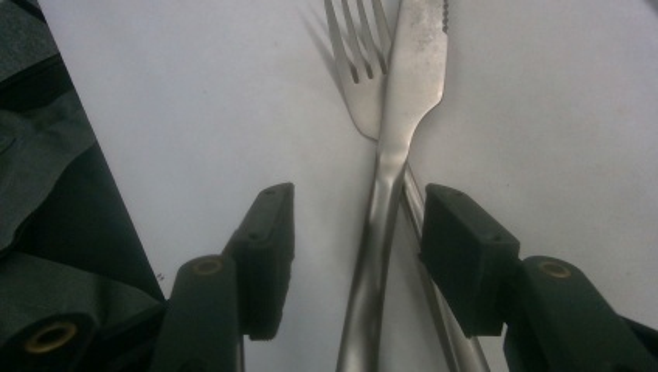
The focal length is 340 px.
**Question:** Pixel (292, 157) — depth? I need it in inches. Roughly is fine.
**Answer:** I'd estimate 5 in.

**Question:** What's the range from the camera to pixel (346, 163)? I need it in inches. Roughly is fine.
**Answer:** About 5 in.

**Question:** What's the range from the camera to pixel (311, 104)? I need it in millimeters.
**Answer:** Maybe 137 mm.

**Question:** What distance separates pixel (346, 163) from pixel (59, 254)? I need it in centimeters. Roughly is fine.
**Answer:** Estimated: 18 cm.

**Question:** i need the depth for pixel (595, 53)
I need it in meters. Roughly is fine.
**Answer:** Maybe 0.13 m.

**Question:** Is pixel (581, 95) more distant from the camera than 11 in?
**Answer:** No

